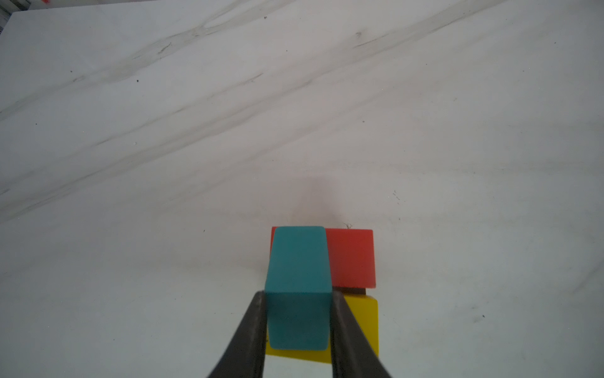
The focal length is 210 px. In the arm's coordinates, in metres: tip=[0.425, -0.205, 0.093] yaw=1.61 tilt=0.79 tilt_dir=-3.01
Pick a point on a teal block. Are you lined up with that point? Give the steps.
Teal block: at (296, 262)
Where the gripper would land if lowered straight down: (297, 306)
Offset right in the picture ≈ -0.001 m
Offset up in the picture ≈ 0.017 m
Picture right, in the arm's axes = (cos(yaw), sin(yaw)) = (cos(1.61), sin(1.61)) = (-0.039, 0.999)
Picture up, in the arm's axes = (-sin(yaw), cos(yaw)) = (-0.999, -0.039)
Move = offset right × picture right + offset up × picture up = -0.001 × (-0.039, 0.999) + 0.017 × (-0.999, -0.039) = (-0.017, -0.002) m
Target = tip + move = (0.425, -0.205) + (-0.017, -0.002) = (0.408, -0.207) m
Distance to move = √((-0.017)² + (-0.002)²) = 0.017 m
Lined up (within 0.02 m)? 0.017 < 0.02, so yes
